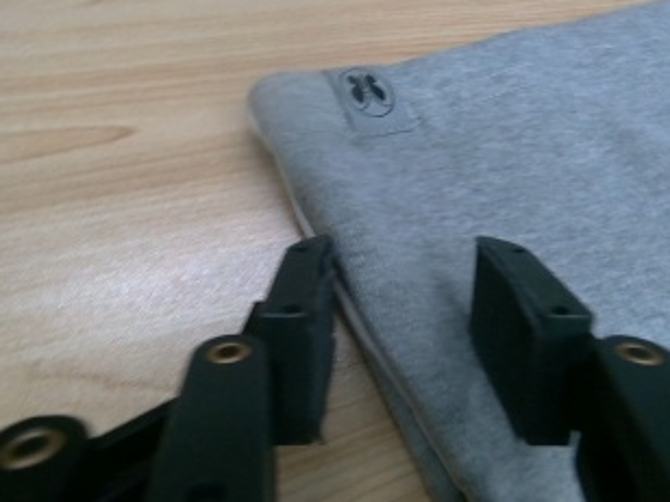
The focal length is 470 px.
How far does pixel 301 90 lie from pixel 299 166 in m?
0.025

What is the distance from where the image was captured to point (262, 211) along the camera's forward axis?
12.0cm

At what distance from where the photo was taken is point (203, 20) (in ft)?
0.469

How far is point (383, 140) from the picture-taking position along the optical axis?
0.115m

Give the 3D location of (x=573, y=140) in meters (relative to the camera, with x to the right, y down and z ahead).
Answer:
(0.064, -0.030, 0.123)

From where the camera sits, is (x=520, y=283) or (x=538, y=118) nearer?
(x=520, y=283)

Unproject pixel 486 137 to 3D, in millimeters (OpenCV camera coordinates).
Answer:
(39, -29, 120)

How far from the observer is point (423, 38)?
0.479ft

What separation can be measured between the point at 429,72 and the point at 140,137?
80mm

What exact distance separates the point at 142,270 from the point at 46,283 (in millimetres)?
21

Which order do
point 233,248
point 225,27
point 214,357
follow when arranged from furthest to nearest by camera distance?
point 225,27 > point 233,248 > point 214,357

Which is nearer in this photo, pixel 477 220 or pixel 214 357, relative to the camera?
pixel 214 357

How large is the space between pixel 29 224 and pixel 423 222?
0.093 m

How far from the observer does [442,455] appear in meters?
0.084

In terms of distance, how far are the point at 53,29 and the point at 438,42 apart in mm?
113

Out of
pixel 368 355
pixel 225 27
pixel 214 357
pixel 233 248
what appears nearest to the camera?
pixel 214 357

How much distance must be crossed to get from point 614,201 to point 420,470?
0.080m

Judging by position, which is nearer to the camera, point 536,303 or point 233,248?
point 536,303

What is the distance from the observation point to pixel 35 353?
0.344 feet

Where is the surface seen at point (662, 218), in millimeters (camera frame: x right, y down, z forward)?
(81, -8, 113)

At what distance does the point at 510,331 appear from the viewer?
0.076 meters

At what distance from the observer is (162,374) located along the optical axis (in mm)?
105

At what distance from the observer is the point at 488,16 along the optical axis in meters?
0.152
